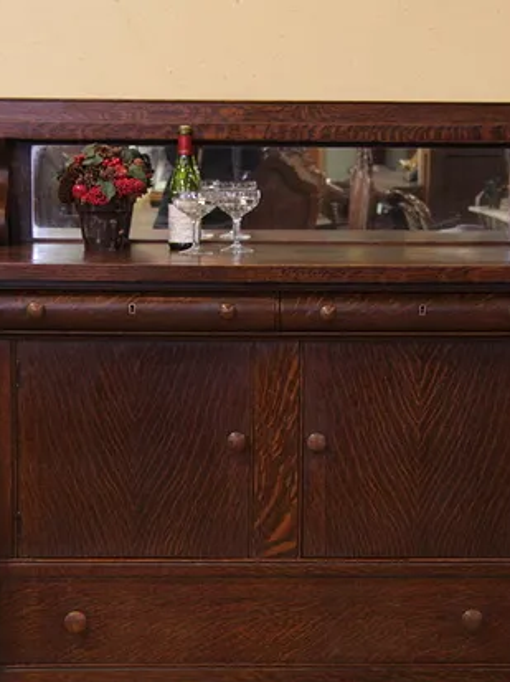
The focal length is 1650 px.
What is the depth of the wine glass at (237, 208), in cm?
315.8
